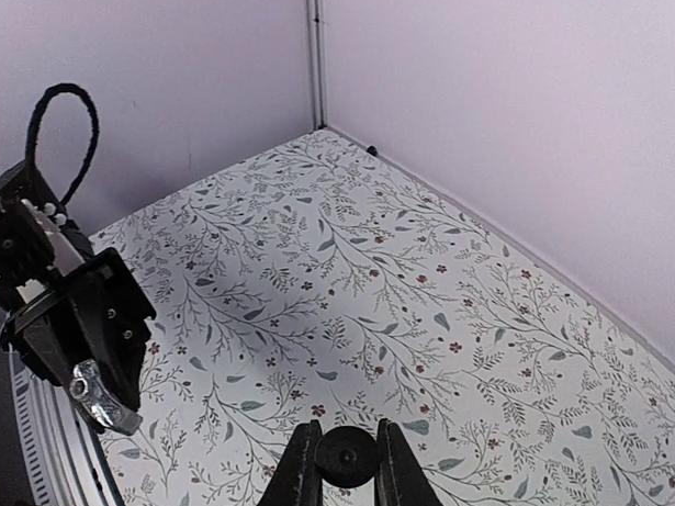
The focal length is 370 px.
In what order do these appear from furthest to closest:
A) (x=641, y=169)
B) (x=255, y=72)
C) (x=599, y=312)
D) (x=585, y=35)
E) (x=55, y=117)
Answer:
1. (x=255, y=72)
2. (x=55, y=117)
3. (x=599, y=312)
4. (x=641, y=169)
5. (x=585, y=35)

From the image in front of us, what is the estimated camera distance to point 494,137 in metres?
0.572

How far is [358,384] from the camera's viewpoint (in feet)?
1.478

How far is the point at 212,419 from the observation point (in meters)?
0.417

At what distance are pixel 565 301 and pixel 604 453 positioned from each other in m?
0.252

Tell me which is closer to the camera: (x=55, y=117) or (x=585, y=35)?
(x=585, y=35)

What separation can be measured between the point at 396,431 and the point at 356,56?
2.636 feet

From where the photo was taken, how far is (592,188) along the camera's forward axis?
0.461m

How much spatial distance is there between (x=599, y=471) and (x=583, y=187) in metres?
0.402

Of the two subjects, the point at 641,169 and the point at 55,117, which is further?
the point at 55,117

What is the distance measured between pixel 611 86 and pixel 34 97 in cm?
93.2

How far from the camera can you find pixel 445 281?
0.560 metres

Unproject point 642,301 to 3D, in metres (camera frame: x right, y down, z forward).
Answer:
(0.484, 0.079, 0.453)

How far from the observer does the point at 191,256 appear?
24.20 inches

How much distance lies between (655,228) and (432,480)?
0.451 m

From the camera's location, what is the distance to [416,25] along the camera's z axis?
572mm

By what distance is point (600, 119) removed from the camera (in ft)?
1.317

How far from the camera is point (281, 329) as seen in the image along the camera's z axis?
20.10 inches

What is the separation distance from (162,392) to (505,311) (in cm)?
50.0

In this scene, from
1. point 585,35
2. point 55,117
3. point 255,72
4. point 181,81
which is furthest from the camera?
point 255,72

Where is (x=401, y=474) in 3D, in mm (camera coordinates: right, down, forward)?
(13, 45, 66)

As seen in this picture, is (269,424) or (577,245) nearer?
(269,424)

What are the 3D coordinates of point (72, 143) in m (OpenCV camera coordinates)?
(-0.526, -0.216, 0.593)
